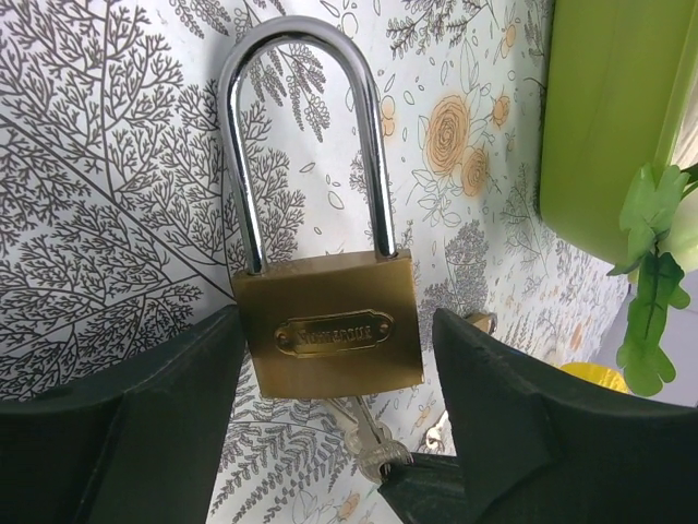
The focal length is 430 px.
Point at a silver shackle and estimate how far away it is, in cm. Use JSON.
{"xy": [285, 30], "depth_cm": 11.5}
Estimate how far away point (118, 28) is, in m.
0.100
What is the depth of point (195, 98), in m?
0.118
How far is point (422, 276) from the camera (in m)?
0.238
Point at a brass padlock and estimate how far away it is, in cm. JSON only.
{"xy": [331, 324], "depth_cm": 13.3}
